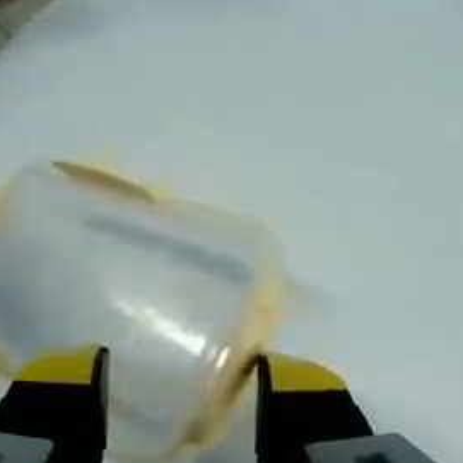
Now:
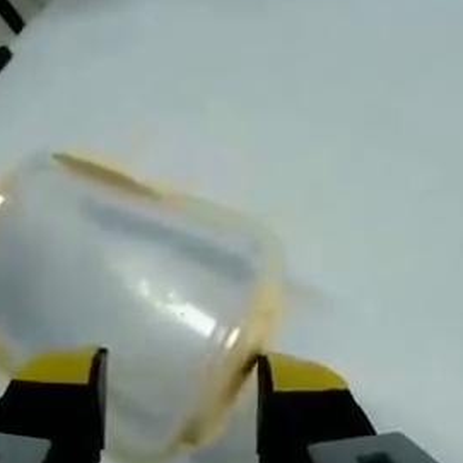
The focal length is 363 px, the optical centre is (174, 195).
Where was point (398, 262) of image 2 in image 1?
[280, 281]
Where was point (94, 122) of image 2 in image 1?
[32, 155]
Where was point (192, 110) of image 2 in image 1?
[110, 142]
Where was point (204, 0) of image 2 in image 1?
[139, 33]
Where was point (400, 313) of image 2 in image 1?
[278, 331]
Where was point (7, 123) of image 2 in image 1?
out of view
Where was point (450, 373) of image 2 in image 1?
hidden
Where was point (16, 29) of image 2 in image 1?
out of view
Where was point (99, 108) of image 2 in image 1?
[38, 142]
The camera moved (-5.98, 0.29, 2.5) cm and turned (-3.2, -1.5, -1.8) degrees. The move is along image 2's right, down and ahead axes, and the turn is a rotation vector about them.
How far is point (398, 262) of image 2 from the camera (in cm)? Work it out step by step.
Match in image 1: (280, 281)
Lens distortion: too large to triangulate
Depth ≈ 16.8 cm
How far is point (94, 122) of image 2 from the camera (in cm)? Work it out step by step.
Match in image 1: (32, 155)
Lens distortion: too large to triangulate
Depth ≈ 32.1 cm
